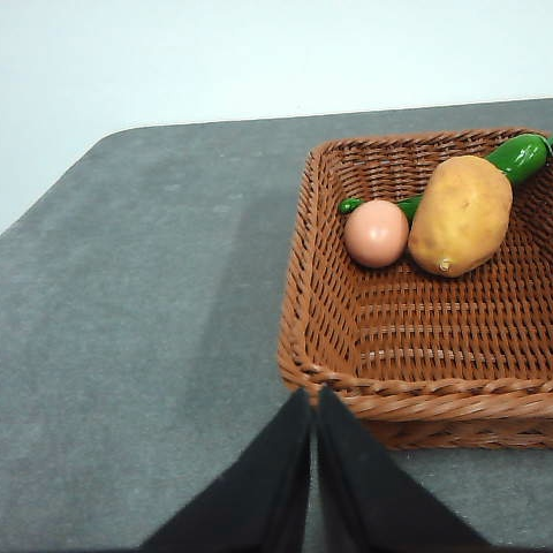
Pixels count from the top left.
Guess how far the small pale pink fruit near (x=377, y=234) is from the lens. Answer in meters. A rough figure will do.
0.34 m

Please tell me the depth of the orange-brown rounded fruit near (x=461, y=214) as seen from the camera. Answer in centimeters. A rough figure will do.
31 cm

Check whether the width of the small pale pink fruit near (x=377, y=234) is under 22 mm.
no

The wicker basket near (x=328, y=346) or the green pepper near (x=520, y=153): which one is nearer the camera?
the wicker basket

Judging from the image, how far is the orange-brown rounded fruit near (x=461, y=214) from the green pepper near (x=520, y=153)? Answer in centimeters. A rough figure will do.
11 cm

